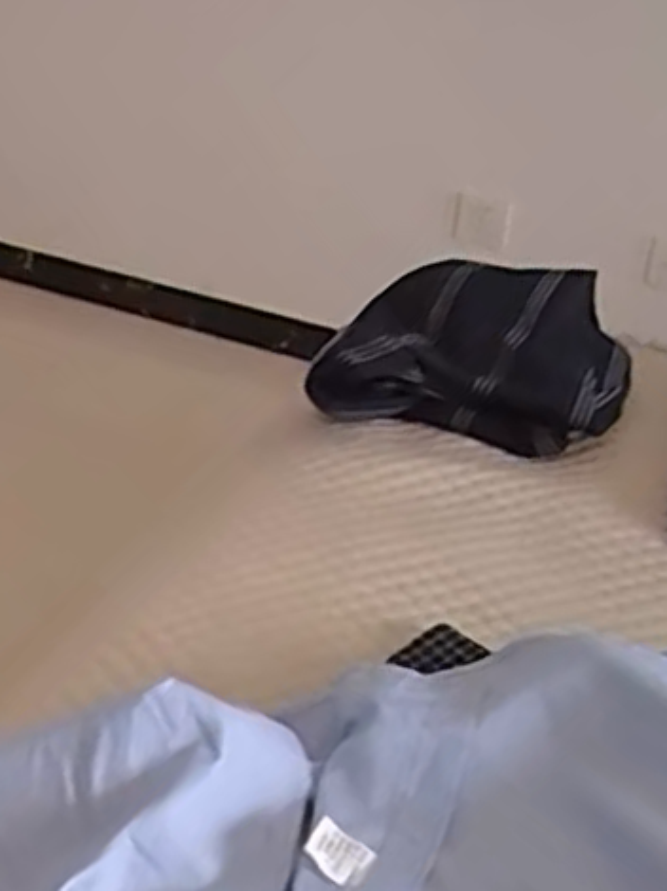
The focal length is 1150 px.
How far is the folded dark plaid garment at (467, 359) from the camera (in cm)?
103.3
